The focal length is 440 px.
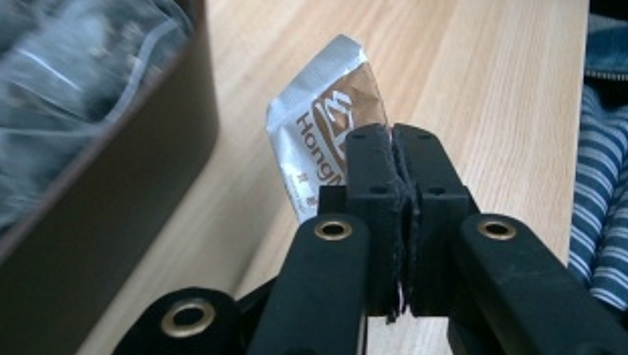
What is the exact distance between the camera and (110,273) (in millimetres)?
140

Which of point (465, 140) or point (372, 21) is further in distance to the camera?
point (372, 21)

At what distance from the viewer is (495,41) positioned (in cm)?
23.9

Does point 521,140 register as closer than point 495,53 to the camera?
Yes

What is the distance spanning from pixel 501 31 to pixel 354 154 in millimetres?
192

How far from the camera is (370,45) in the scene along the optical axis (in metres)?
0.225

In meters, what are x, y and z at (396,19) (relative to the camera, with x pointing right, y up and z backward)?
(0.046, 0.088, -0.239)

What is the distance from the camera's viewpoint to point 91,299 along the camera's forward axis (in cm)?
13.6

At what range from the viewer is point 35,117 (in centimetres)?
11.9

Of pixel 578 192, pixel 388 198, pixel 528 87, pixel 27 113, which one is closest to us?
pixel 388 198

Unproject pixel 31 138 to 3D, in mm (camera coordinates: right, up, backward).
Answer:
(-69, 10, -114)

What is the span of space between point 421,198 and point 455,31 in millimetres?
189

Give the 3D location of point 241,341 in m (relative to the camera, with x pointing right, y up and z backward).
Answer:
(-0.010, -0.023, -0.063)

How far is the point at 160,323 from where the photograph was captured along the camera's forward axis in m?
0.062

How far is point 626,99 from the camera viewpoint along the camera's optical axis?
237mm

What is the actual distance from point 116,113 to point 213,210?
5.7cm

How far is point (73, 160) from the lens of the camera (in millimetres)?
113

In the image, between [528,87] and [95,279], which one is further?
[528,87]

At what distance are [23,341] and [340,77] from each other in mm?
106

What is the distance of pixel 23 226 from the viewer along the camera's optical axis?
9.6 centimetres

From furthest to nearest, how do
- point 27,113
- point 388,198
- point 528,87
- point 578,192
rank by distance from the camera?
point 528,87
point 578,192
point 27,113
point 388,198

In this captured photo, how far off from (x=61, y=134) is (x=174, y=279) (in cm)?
6.4
